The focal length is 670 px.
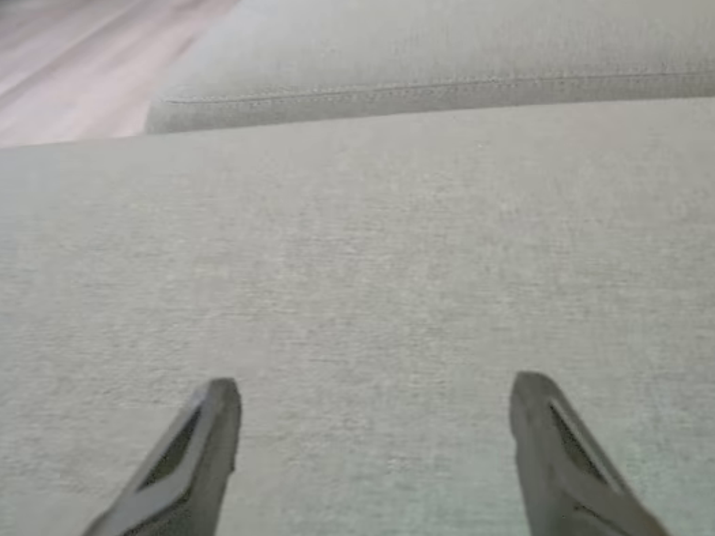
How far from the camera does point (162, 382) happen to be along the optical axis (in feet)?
0.666

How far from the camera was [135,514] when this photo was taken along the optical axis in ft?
0.253

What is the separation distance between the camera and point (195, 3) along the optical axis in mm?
2443

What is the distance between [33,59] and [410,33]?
6.297 feet

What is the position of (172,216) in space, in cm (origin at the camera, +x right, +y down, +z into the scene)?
(-8.0, -2.2, 29.4)

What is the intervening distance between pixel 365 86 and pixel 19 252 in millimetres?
333

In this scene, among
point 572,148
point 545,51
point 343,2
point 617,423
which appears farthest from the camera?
point 343,2

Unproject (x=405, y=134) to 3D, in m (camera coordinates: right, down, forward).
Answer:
(0.025, -0.069, 0.355)

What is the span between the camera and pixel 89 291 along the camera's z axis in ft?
0.819

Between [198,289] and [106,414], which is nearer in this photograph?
[106,414]

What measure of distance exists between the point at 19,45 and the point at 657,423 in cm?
256.0

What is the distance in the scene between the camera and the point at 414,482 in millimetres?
164

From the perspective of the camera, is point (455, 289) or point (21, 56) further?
point (21, 56)

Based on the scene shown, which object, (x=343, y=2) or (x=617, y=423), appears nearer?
(x=617, y=423)

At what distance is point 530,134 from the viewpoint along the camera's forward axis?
33.4cm

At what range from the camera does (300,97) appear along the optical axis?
1.837ft

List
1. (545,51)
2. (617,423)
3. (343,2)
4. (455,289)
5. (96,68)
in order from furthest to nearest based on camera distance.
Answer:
(96,68)
(343,2)
(545,51)
(455,289)
(617,423)

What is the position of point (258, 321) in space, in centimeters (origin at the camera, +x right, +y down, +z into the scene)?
(-3.3, 1.8, 22.2)

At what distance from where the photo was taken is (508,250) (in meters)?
0.240

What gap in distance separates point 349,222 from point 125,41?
2.121 metres

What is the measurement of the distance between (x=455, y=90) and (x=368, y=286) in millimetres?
343

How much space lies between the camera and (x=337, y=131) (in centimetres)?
37.2

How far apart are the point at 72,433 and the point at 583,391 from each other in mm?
146
